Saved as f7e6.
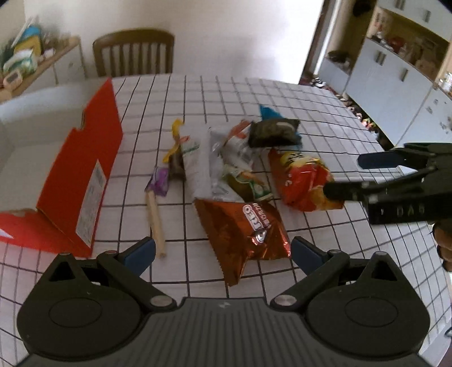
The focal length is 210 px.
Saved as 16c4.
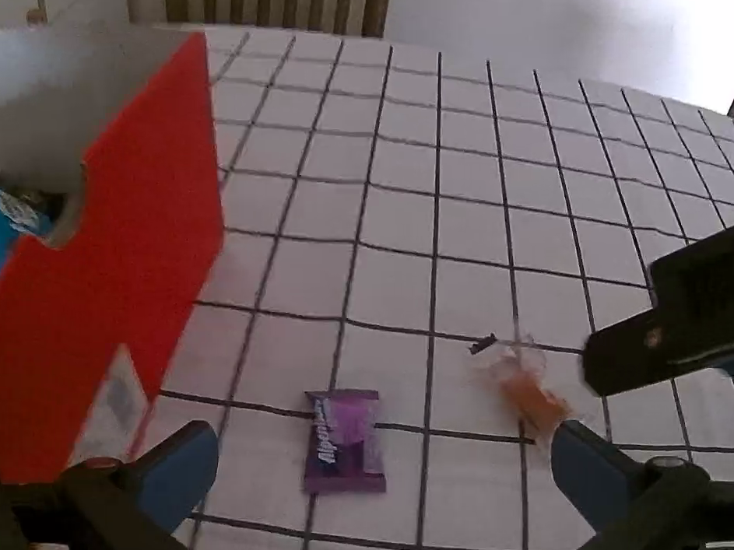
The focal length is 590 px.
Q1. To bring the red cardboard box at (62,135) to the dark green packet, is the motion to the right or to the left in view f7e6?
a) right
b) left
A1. a) right

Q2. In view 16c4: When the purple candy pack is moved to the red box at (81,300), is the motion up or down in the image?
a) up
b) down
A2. a) up

